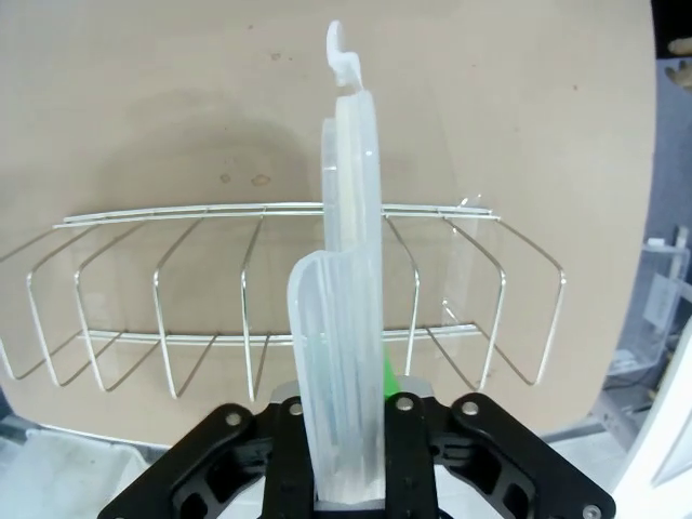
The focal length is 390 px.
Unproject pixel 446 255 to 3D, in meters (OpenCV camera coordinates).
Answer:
(0.068, -0.009, 0.262)

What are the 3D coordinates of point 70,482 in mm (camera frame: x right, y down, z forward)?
(-1027, 800, 1049)

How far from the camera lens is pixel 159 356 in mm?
269

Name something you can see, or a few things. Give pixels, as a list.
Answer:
- lid [349, 270]
- wire rack [162, 324]

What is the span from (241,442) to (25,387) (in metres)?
0.34

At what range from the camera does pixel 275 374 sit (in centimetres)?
28.1

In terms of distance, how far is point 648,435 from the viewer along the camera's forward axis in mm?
372

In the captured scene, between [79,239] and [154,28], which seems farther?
[79,239]

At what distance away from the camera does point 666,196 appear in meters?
1.23

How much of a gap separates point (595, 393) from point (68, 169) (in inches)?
19.30

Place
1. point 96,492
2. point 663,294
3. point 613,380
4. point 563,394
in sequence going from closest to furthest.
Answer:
point 563,394, point 96,492, point 663,294, point 613,380

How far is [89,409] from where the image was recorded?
28.2cm

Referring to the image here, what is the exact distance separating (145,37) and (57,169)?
0.11 meters

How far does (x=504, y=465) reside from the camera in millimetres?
83

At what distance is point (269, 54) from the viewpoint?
0.21m

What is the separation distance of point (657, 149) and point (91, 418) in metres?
1.81

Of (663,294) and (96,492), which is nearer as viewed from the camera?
(96,492)

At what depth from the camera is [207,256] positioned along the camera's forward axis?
24.8 cm
